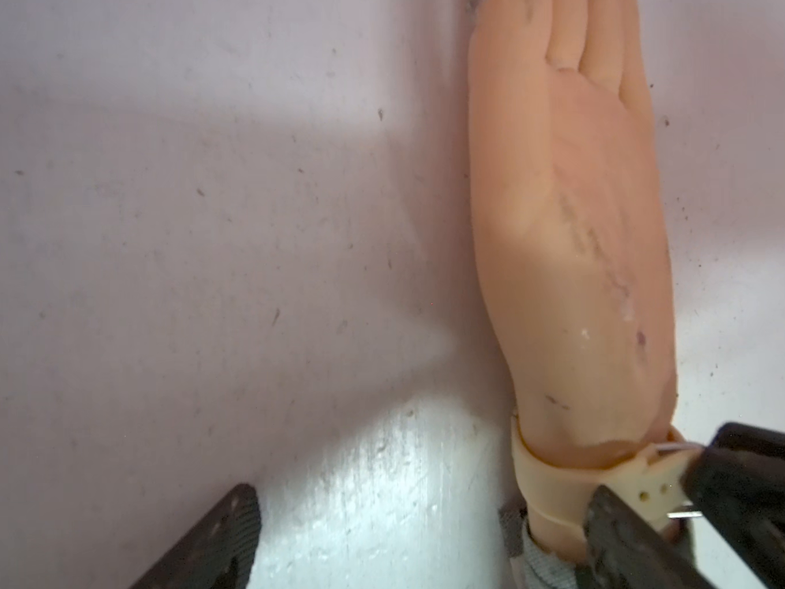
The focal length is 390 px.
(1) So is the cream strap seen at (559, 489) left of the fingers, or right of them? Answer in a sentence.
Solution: To center on the cream strap seen at (559, 489), the arm must translate right.
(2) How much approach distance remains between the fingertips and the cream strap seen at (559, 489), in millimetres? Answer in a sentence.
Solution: The remaining forward travel before the fingers are even with the cream strap seen at (559, 489) is 14 mm.
